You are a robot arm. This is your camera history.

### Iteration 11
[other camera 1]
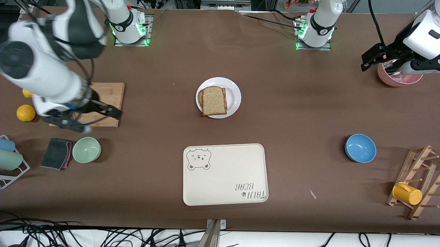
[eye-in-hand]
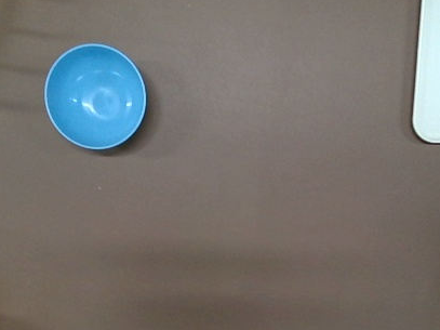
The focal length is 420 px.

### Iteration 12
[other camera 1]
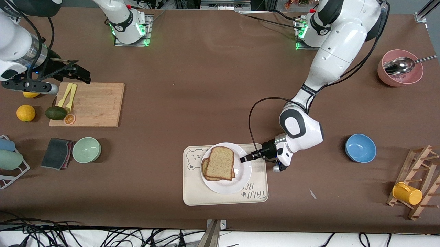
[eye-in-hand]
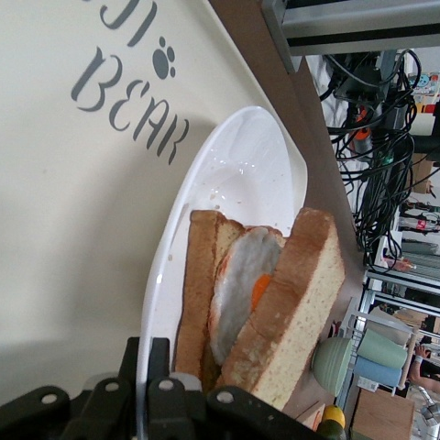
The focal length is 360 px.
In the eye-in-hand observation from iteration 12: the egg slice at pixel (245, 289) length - 68 millimeters
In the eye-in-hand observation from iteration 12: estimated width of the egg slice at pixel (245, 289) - 23 millimeters
